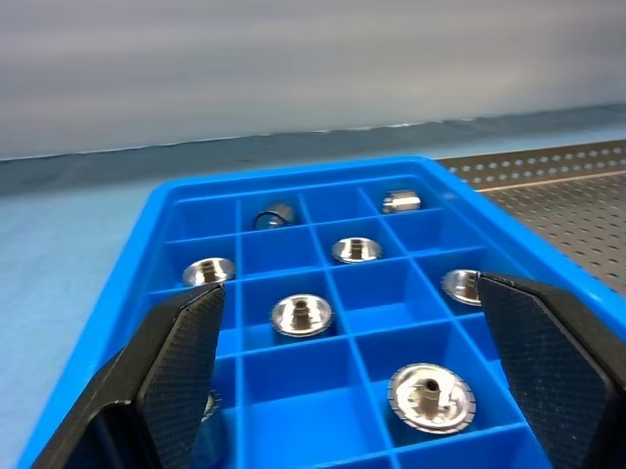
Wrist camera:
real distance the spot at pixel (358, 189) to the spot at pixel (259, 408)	19.3 cm.
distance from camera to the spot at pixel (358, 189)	32.0 cm.
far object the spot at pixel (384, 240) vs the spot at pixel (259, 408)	The spot at pixel (384, 240).
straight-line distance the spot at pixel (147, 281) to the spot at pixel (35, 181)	40.1 cm.
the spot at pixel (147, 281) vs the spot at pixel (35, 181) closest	The spot at pixel (147, 281).
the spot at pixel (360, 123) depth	61.3 cm.
